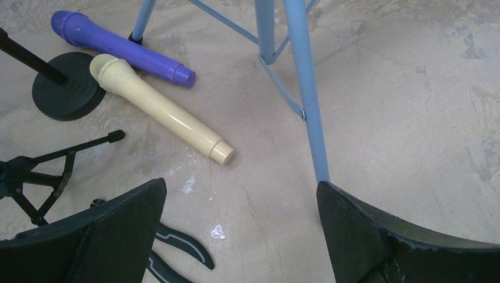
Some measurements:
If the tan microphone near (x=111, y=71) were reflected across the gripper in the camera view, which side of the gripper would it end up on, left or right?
right

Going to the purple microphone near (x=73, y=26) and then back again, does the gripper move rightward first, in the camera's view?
no

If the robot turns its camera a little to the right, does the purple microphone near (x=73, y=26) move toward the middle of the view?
no

